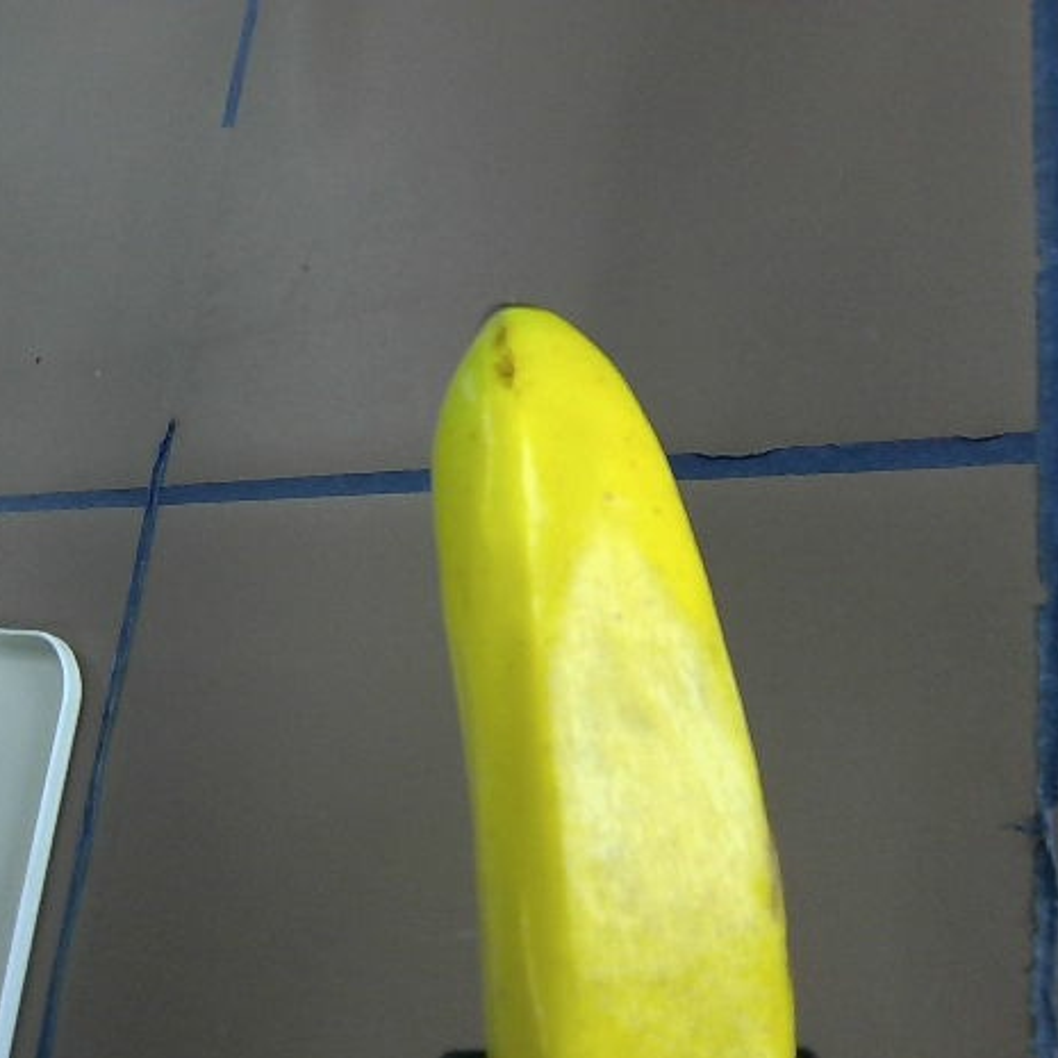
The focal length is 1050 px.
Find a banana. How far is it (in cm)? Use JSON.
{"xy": [633, 945], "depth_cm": 12.2}
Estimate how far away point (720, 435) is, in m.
0.369
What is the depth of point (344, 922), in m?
0.402
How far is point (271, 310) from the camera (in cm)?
50.9
